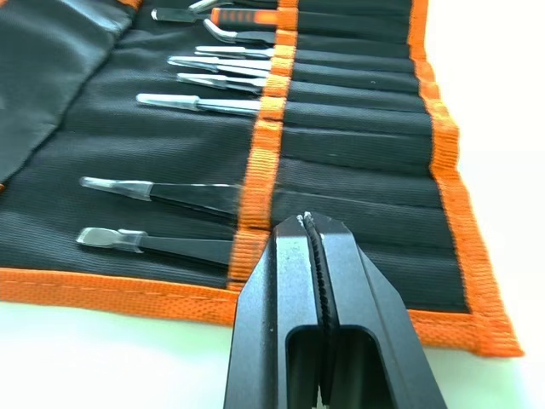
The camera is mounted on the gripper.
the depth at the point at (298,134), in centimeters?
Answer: 12.8 cm.
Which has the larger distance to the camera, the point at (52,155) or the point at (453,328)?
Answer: The point at (52,155).
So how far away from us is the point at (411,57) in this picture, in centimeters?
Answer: 16.9 cm.
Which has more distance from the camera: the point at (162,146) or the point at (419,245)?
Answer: The point at (162,146).
